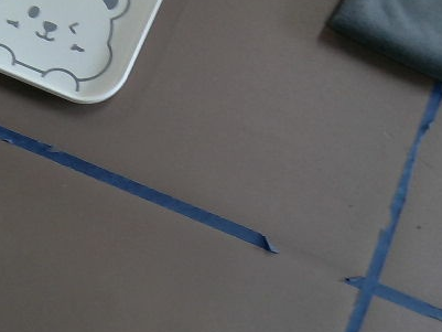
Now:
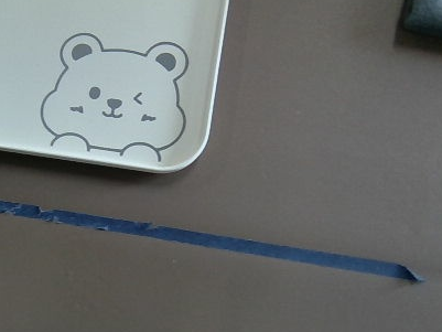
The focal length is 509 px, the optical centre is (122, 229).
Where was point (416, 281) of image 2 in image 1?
[269, 252]
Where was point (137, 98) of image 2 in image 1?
[72, 27]
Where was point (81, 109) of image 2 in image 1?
[16, 24]
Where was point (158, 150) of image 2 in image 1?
[78, 80]
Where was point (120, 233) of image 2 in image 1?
[22, 148]
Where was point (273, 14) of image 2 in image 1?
out of view
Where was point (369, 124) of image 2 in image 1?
[275, 105]
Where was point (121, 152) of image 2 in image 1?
[43, 74]
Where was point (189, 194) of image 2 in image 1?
[95, 128]
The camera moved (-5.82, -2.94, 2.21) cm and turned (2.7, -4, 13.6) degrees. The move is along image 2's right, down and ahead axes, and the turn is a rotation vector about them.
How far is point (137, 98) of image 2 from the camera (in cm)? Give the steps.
In image 1: (72, 27)
Lens distortion: small
Without the rotation = (72, 27) rotated by (-2.7, 4, -13.6) degrees = (66, 68)
Disparity in x = 66 − 137 = -71 px
Pixels from centre = 66 − 122 = -56 px
Depth = (focal length × move right − pixels from centre × move ahead) / disparity = (509 × (-5.82) − (-56) × 2.21) / (-71) = (-2962.38 − (-123.76)) / (-71) = -2838.62 / (-71) = 40.0 cm
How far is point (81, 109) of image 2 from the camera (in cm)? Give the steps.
In image 1: (16, 24)
Lens distortion: small
Without the rotation = (16, 24) rotated by (-2.7, 4, -13.6) degrees = (13, 79)
Disparity in x = 13 − 81 = -68 px
Pixels from centre = 13 − 122 = -109 px
Depth = (focal length × move right − pixels from centre × move ahead) / disparity = (509 × (-5.82) − (-109) × 2.21) / (-68) = (-2962.38 − (-240.89)) / (-68) = -2721.49 / (-68) = 40.0 cm
